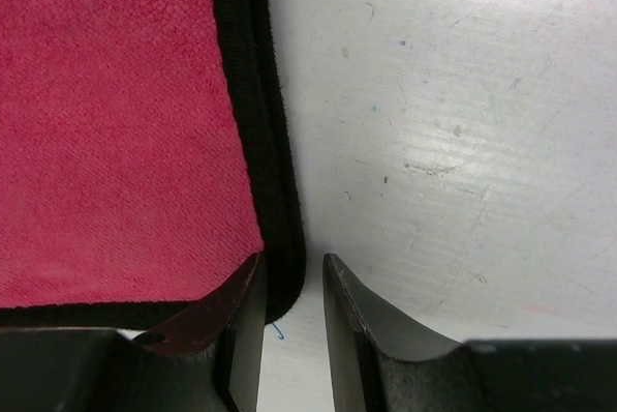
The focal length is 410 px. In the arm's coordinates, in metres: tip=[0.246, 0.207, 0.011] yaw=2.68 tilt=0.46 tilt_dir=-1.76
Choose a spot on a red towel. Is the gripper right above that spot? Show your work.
Red towel: at (104, 193)
Spot straight below the gripper: (293, 263)
Error right in the picture ≈ -0.068 m
Error up in the picture ≈ 0.025 m
Picture right, in the arm's axes = (cos(yaw), sin(yaw)) = (cos(2.68), sin(2.68)) = (-0.895, 0.445)
Picture up, in the arm's axes = (-sin(yaw), cos(yaw)) = (-0.445, -0.895)
Move = error right · picture right + error up · picture up = -0.068 · (-0.895, 0.445) + 0.025 · (-0.445, -0.895) = (0.050, -0.053) m
Target = tip + move = (0.246, 0.207) + (0.050, -0.053) = (0.296, 0.154) m
Distance to move = √(0.050² + (-0.053)²) = 0.073 m
Lined up (within 0.02 m)? 0.073 ≥ 0.02, so no
